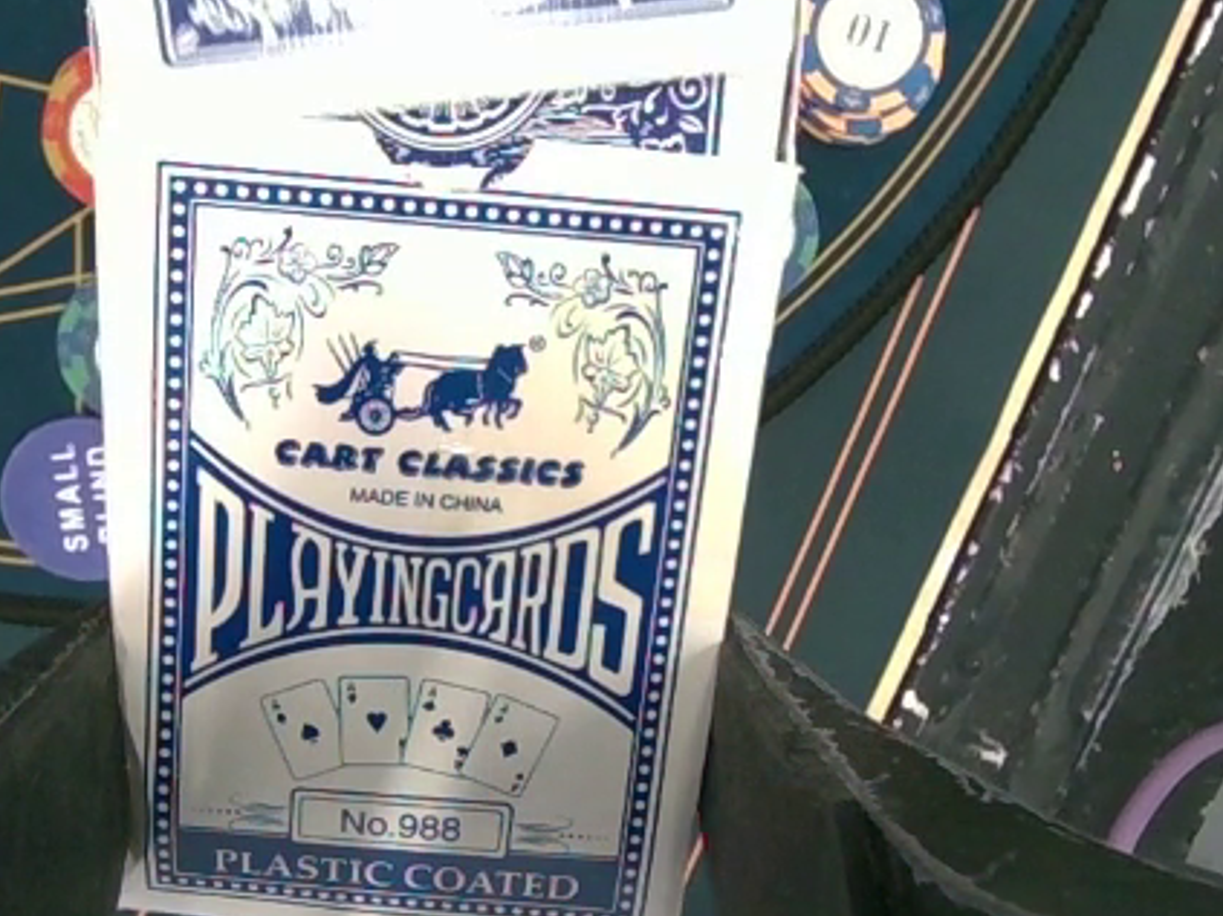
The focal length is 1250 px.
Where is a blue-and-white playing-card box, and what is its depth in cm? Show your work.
Position in the image: (435, 374)
Edges: (112, 515), (731, 566)
Apparent size = sqrt((731 - 112)^2 + (566 - 515)^2) = 621 px
Actual size: about 6.2 cm
Depth = focal length * actual size / apparent size = 1250 * 6.2 / 621 = 12.5 cm
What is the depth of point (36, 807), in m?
0.099
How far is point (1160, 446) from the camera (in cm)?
37.3
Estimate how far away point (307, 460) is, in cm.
12.0
